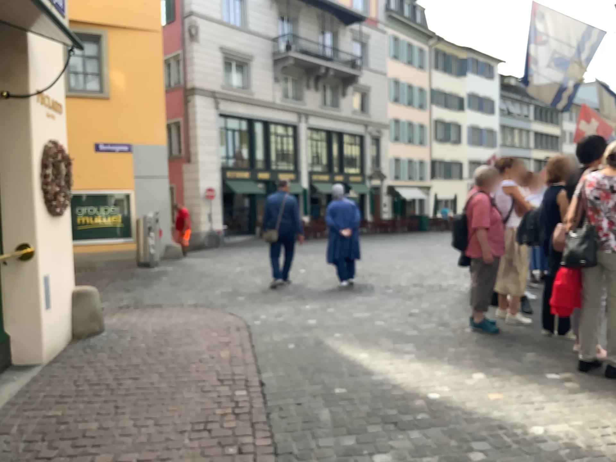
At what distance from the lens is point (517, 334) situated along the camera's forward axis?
15.4 ft

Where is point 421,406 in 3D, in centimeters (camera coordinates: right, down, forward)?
(73, 109, 321)

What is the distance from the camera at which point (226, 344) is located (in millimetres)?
4914

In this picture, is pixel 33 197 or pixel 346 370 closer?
pixel 346 370

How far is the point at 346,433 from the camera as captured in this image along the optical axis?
2936 millimetres

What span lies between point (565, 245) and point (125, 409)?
326cm

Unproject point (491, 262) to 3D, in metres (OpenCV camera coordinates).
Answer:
(1.75, 0.29, 4.82)

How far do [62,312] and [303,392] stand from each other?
8.16ft

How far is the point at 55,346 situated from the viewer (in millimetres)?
4531

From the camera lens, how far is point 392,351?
14.3 ft

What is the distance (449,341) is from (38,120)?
3975 millimetres

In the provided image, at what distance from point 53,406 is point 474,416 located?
2.70 meters

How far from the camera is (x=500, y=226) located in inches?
189

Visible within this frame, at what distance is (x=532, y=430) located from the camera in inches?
111

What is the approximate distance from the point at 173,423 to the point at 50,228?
226 cm

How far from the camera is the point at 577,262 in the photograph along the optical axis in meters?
3.70

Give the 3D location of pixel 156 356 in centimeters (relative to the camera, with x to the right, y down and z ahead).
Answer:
(-128, 109, 453)

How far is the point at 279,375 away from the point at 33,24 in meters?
3.11

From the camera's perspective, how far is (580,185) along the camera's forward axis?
377 cm
